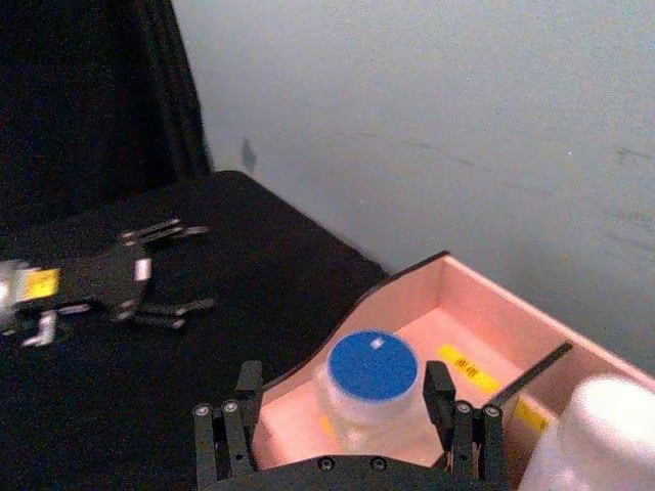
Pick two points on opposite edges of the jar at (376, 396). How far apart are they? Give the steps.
Real size ≈ 7.4 cm
Edge pixels: (347, 337), (400, 446)
Apparent size = √((400 - 347)² + (446 - 337)²) = 121 px
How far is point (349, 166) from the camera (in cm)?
52.1
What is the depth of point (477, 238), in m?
0.391
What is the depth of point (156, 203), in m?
0.739
